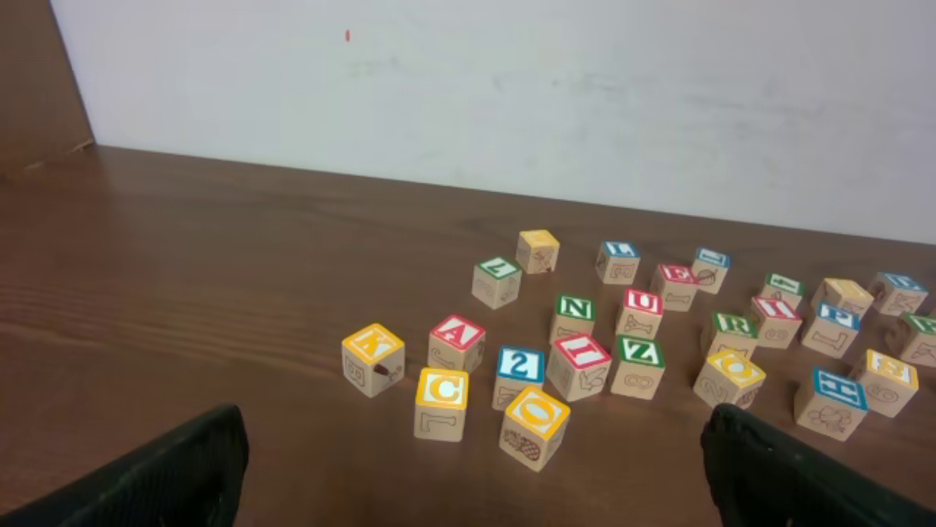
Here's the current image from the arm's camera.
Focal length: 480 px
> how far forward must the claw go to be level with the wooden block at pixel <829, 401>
16.5 cm
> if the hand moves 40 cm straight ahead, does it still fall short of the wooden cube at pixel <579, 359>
no
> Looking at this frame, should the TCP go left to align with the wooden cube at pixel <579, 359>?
no
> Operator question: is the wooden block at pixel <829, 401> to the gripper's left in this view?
no
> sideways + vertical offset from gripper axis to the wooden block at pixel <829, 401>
right 23.3 cm and down 14.2 cm
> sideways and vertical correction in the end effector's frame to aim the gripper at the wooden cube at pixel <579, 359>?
right 7.2 cm and down 12.2 cm
